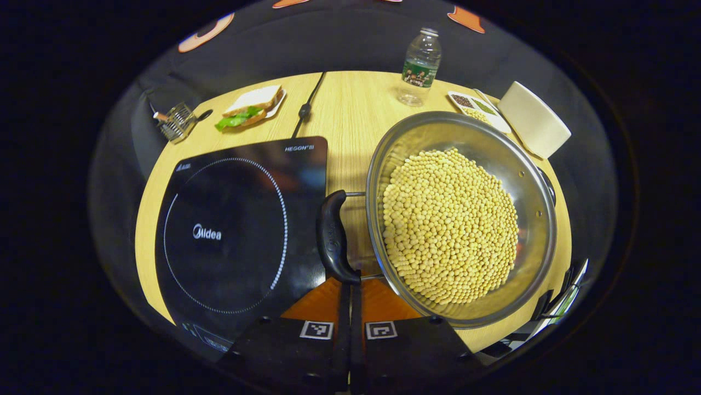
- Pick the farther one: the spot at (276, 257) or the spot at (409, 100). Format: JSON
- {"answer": "spot at (409, 100)"}
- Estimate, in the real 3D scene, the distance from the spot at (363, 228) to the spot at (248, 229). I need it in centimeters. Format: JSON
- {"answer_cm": 11.7}
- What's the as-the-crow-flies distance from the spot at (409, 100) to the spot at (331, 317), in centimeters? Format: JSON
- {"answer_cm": 37.6}
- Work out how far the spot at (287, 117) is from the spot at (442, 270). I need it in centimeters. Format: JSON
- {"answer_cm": 34.9}
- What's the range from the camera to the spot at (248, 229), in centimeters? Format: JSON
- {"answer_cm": 13.6}
